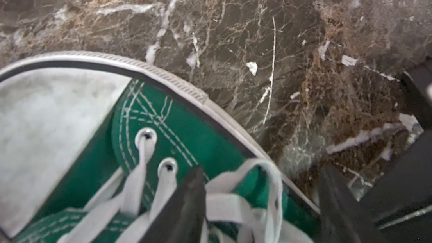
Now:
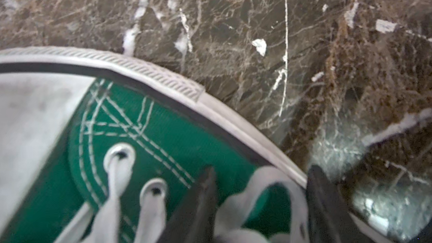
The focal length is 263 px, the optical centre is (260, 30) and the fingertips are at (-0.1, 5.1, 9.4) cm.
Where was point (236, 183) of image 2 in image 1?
[230, 166]
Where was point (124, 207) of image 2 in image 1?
[148, 175]
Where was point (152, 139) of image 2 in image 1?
[170, 127]
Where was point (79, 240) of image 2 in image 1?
[111, 196]
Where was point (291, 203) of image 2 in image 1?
[270, 181]
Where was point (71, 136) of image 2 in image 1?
[115, 116]
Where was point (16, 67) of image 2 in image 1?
[76, 64]
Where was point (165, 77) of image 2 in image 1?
[180, 83]
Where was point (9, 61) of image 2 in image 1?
[72, 59]
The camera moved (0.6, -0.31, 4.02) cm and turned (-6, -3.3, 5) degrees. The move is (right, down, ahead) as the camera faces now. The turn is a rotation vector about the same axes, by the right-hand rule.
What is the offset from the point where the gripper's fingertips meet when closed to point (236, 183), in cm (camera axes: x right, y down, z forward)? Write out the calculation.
Same point in image 1: (230, 166)
Lens distortion: small
With the camera's turn undone = (230, 166) rotated by (6, 3.3, -5) degrees = (256, 134)
Shift in y = 134 − 183 = -49 px
Pixels from centre = 134 − 30 = 104 px
Depth = (focal length × move down − pixels from centre × move ahead) / shift = (263 × (-0.31) − 104 × 4.02) / (-49) = (-81.53 − 418.08) / (-49) = -499.61 / (-49) = 10.2 cm
Right of the camera ≈ -0.9 cm
Down from the camera ≈ 5.6 cm
From the fingertips = (right, down, depth) − fingertips = (-0.9, 5.6, 10.2) − (-0.1, 5.1, 9.4) = (-0.8, 0.5, 0.8) cm
Between the fingers? maybe
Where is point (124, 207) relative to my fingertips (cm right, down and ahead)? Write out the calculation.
Same point in image 1: (148, 175)
Lens distortion: small
With the camera's turn undone = (148, 175) rotated by (6, 3.3, -5) degrees = (181, 146)
Shift in y = 146 − 207 = -61 px
Pixels from centre = 146 − 30 = 116 px
Depth = (focal length × move down − pixels from centre × move ahead) / shift = (263 × (-0.31) − 116 × 4.02) / (-61) = (-81.53 − 466.32) / (-61) = -547.85 / (-61) = 9.0 cm
Right of the camera ≈ -4.6 cm
Down from the camera ≈ 5.7 cm
From the fingertips = (right, down, depth) − fingertips = (-4.6, 5.7, 9.0) − (-0.1, 5.1, 9.4) = (-4.5, 0.6, -0.4) cm
Between the fingers? maybe
